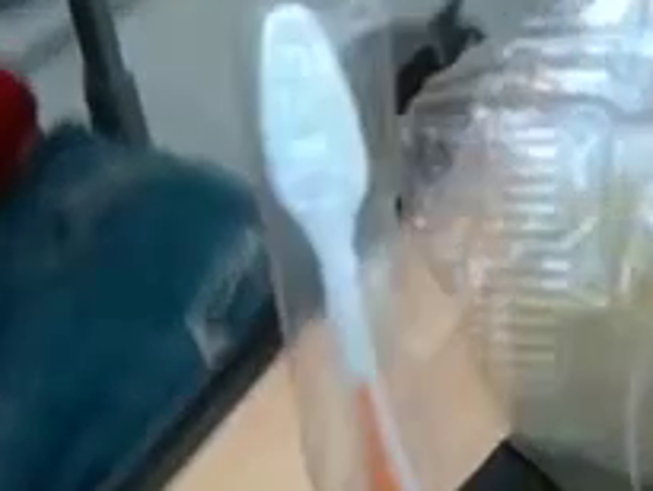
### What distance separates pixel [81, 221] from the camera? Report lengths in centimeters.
Somewhere near 70.6 cm.

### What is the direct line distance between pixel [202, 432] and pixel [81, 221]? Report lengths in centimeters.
Estimated: 41.3 cm.

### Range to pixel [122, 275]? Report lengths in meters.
Roughly 0.687 m from the viewpoint.

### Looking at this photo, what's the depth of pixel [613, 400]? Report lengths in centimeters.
7.7 cm.

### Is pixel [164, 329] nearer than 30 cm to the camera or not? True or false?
False

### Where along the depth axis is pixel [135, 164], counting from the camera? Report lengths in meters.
Close to 0.740 m.

